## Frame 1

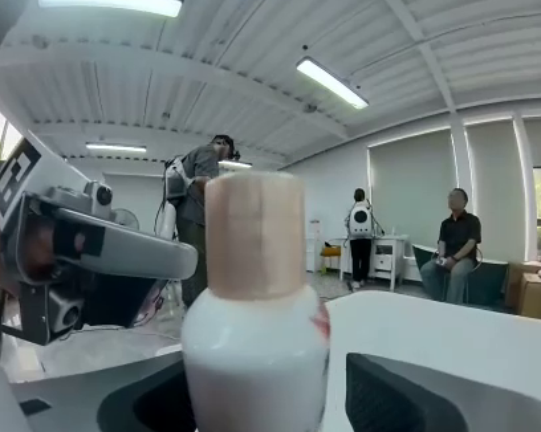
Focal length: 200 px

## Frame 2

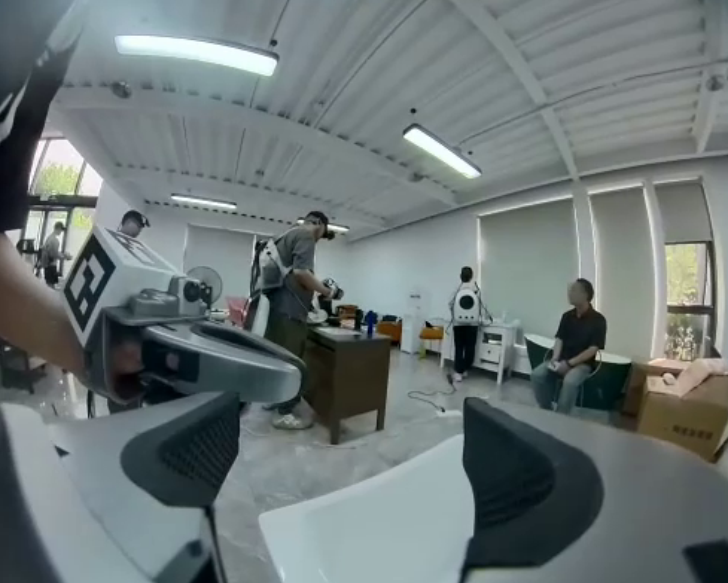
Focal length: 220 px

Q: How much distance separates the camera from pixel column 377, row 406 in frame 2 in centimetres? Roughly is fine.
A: 174
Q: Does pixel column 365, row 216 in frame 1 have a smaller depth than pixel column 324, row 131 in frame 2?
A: no
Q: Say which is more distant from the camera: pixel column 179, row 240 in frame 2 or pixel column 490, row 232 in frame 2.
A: pixel column 179, row 240 in frame 2
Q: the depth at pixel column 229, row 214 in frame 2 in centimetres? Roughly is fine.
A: 500
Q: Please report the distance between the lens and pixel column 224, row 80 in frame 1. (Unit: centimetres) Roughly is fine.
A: 259
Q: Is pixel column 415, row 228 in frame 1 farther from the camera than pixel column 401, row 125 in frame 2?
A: yes
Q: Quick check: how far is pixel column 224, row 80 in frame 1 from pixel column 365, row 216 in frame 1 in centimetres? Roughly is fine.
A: 280
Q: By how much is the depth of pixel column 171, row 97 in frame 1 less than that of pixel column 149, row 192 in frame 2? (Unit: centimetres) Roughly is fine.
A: 46
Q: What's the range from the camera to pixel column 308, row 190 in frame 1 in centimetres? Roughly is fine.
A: 519
